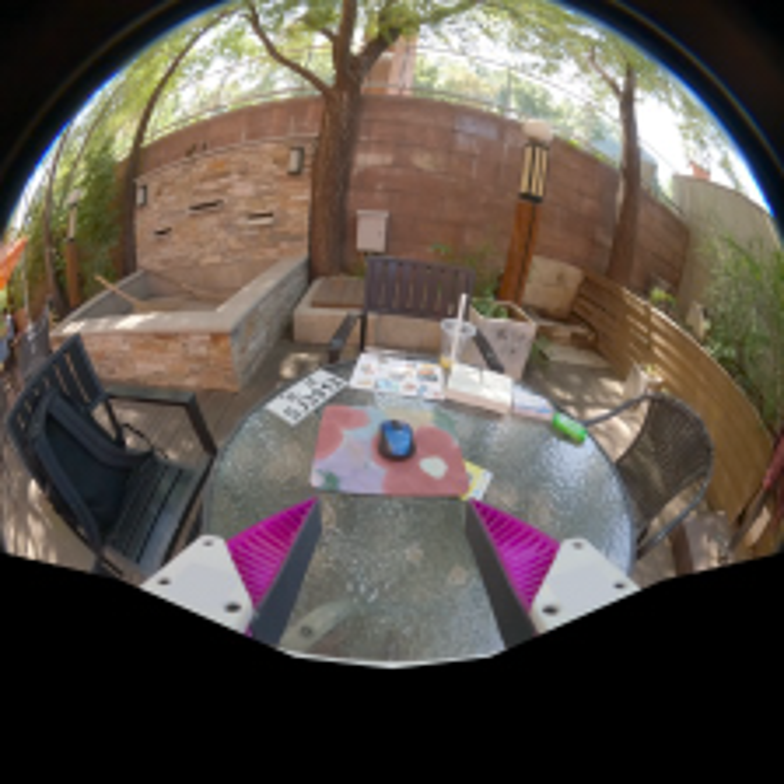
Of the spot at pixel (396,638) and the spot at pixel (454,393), the spot at pixel (454,393) is higher.
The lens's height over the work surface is 0.392 m.
